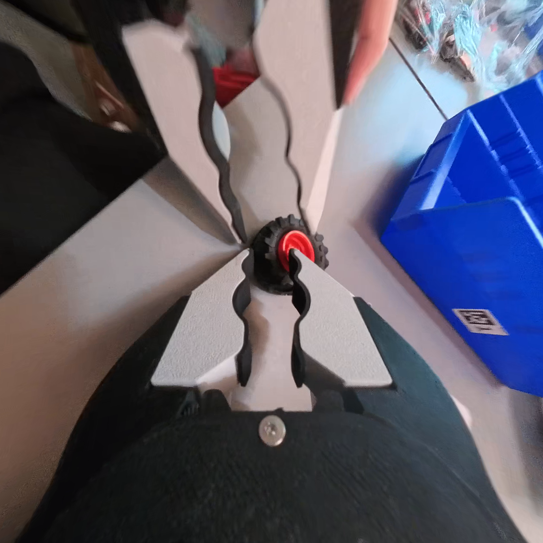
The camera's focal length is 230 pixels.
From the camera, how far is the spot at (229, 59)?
79.5 centimeters
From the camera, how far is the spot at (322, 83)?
8.7 centimeters
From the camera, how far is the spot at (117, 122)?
68.4 centimeters
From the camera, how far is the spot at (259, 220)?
17.6 centimeters
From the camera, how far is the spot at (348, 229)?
21.9 centimeters
